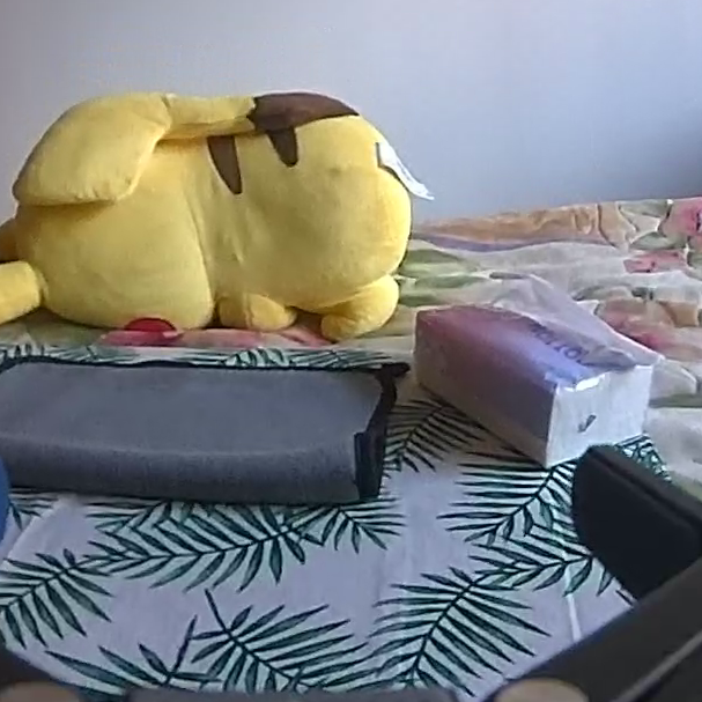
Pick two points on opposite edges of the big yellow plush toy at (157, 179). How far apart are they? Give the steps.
Real size ≈ 20.8 cm
Edges: (157, 94), (159, 318)
Size in pixels = √((159 - 157)² + (318 - 94)²) = 224 px
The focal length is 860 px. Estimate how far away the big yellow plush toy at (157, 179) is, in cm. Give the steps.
Distance = focal length · real size / size in pixels = 860 · 20.8 / 224 = 79.9 cm
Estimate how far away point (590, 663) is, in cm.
6.1
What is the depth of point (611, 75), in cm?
162.8
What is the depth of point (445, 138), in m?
1.71
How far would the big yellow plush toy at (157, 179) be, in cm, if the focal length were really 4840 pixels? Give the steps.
Distance = focal length · real size / size in pixels = 4840 · 20.8 / 224 = 449.4 cm
